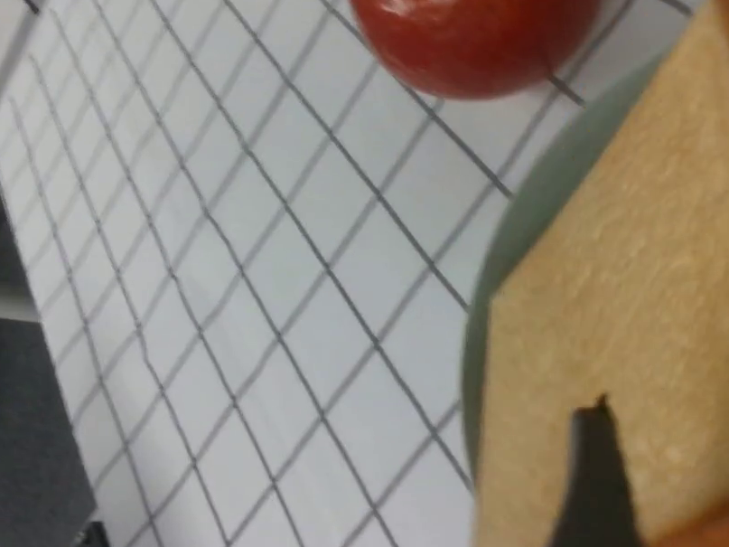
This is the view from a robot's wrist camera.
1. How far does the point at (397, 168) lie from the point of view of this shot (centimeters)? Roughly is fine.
34 centimeters.
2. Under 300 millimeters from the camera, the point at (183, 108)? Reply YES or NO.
NO.
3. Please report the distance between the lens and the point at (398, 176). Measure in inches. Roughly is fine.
13 inches.
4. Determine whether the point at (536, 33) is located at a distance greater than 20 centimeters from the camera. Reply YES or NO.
YES.
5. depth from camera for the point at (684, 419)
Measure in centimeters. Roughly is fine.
13 centimeters.
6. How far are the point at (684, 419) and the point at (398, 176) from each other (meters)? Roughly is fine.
0.22 meters.
